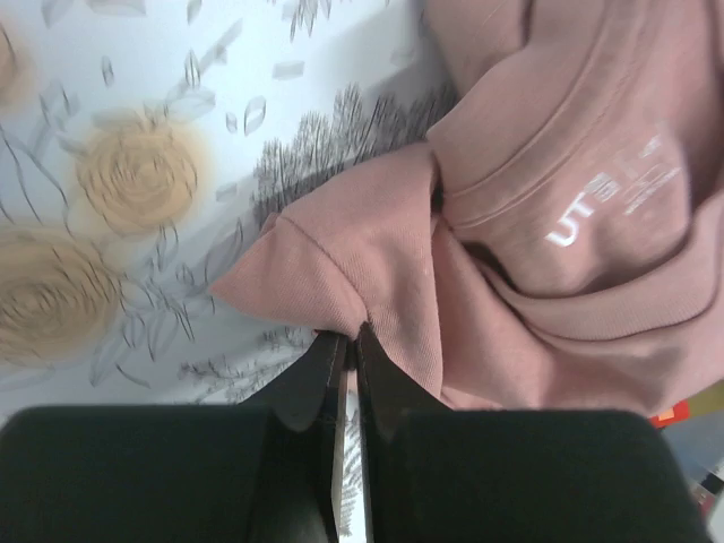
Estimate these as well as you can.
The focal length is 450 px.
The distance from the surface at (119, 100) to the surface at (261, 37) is 3.8 centimeters.
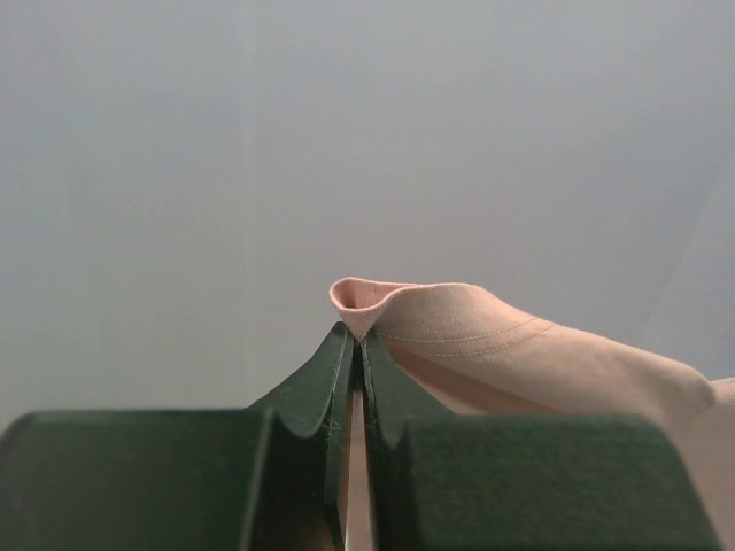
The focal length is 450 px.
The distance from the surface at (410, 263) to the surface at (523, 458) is 63.7 centimeters.
